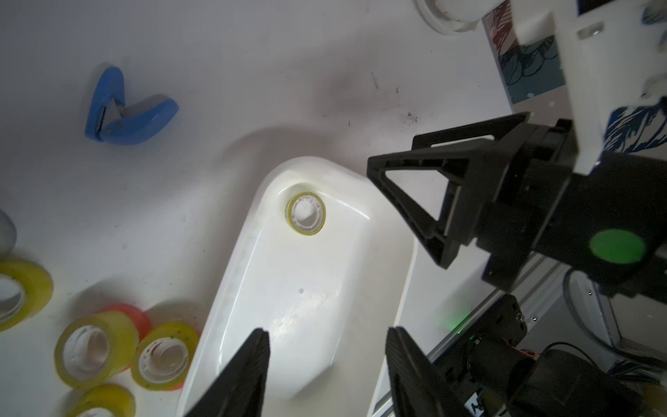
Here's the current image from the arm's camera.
- Which is closer to the gripper's fingertips, the loose roll at pixel (x=95, y=348) or the storage box at pixel (x=310, y=282)? Answer in JSON.
- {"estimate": "storage box"}
